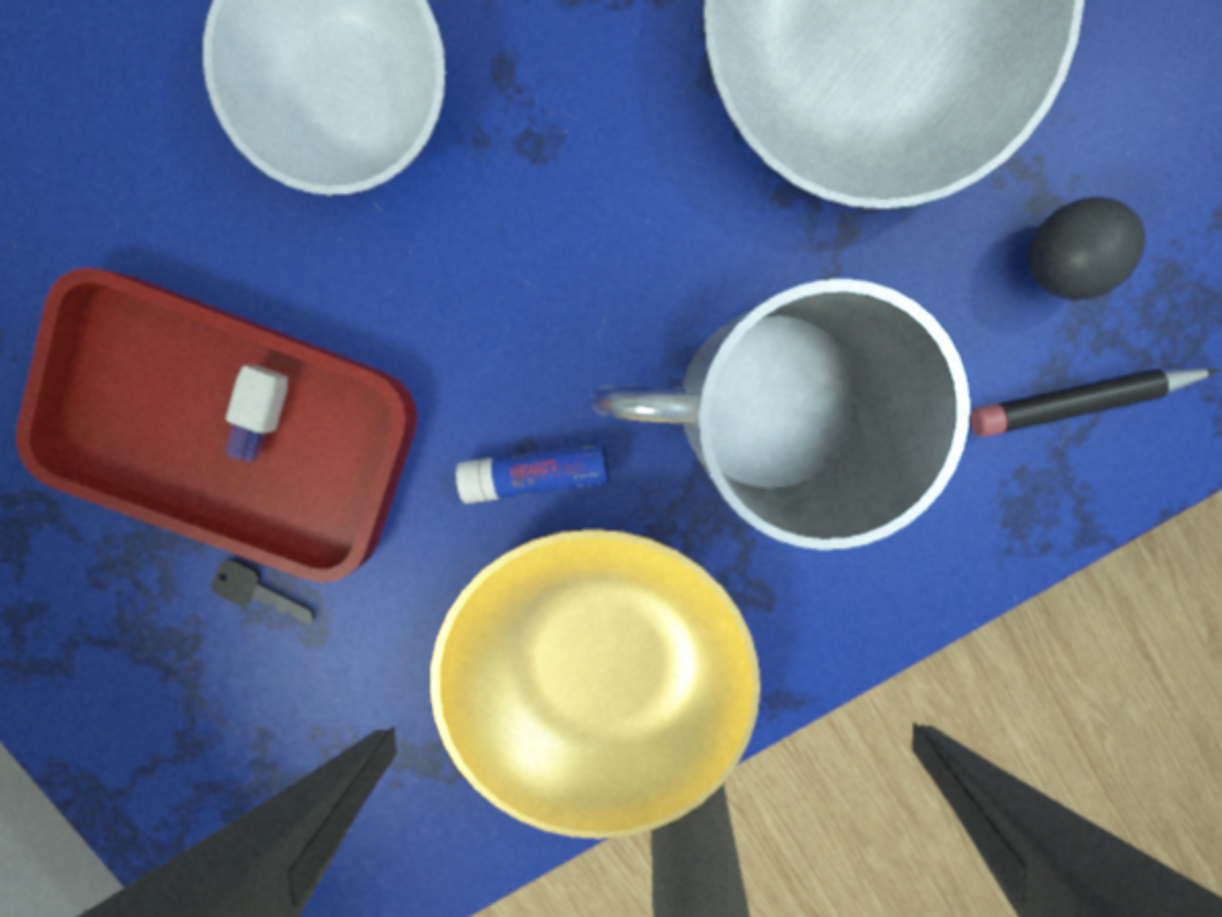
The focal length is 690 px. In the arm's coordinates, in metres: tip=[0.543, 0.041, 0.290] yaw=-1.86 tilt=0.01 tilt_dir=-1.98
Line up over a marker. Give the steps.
Marker: pixel (1082, 400)
Where the gripper would land: (645, 505)
Error right in the picture ~ 0.189 m
Error up in the picture ~ 0.046 m
Picture right, in the arm's axes = (cos(yaw), sin(yaw)) = (cos(-1.86), sin(-1.86)) = (-0.285, -0.958)
Picture up, in the arm's axes = (-sin(yaw), cos(yaw)) = (0.958, -0.285)
Move = error right * picture right + error up * picture up = 0.189 * (-0.285, -0.958) + 0.046 * (0.958, -0.285) = (-0.010, -0.194) m
Goal = tip + move = (0.543, 0.041) + (-0.010, -0.194) = (0.533, -0.153) m
Length of the move = sqrt((-0.010)**2 + (-0.194)**2) = 0.194 m
Already lined up (within 0.02 m)? 0.194 >= 0.02, so no
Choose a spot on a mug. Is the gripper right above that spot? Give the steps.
Mug: pixel (819, 412)
Where the gripper would land: (645, 505)
Error right in the picture ~ 0.078 m
Error up in the picture ~ 0.042 m
Picture right, in the arm's axes = (cos(yaw), sin(yaw)) = (cos(-1.86), sin(-1.86)) = (-0.285, -0.958)
Picture up, in the arm's axes = (-sin(yaw), cos(yaw)) = (0.958, -0.285)
Move = error right * picture right + error up * picture up = 0.078 * (-0.285, -0.958) + 0.042 * (0.958, -0.285) = (0.018, -0.087) m
Goal = tip + move = (0.543, 0.041) + (0.018, -0.087) = (0.561, -0.046) m
Length of the move = sqrt(0.018**2 + (-0.087)**2) = 0.089 m
Lined up (within 0.02 m)? 0.089 >= 0.02, so no
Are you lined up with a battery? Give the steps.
Battery: pixel (532, 473)
Where the gripper would land: (645, 505)
Error right in the picture ~ -0.048 m
Error up in the picture ~ 0.019 m
Picture right, in the arm's axes = (cos(yaw), sin(yaw)) = (cos(-1.86), sin(-1.86)) = (-0.285, -0.958)
Picture up, in the arm's axes = (-sin(yaw), cos(yaw)) = (0.958, -0.285)
Move = error right * picture right + error up * picture up = -0.048 * (-0.285, -0.958) + 0.019 * (0.958, -0.285) = (0.032, 0.041) m
Goal = tip + move = (0.543, 0.041) + (0.032, 0.041) = (0.575, 0.082) m
Length of the move = sqrt(0.032**2 + 0.041**2) = 0.052 m
Lined up (within 0.02 m)? 0.052 >= 0.02, so no
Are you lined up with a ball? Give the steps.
Ball: pixel (1086, 249)
Where the gripper would land: (645, 505)
Error right in the picture ~ 0.170 m
Error up in the picture ~ 0.105 m
Picture right, in the arm's axes = (cos(yaw), sin(yaw)) = (cos(-1.86), sin(-1.86)) = (-0.285, -0.958)
Picture up, in the arm's axes = (-sin(yaw), cos(yaw)) = (0.958, -0.285)
Move = error right * picture right + error up * picture up = 0.170 * (-0.285, -0.958) + 0.105 * (0.958, -0.285) = (0.052, -0.193) m
Goal = tip + move = (0.543, 0.041) + (0.052, -0.193) = (0.595, -0.152) m
Length of the move = sqrt(0.052**2 + (-0.193)**2) = 0.200 m
Lined up (within 0.02 m)? 0.200 >= 0.02, so no
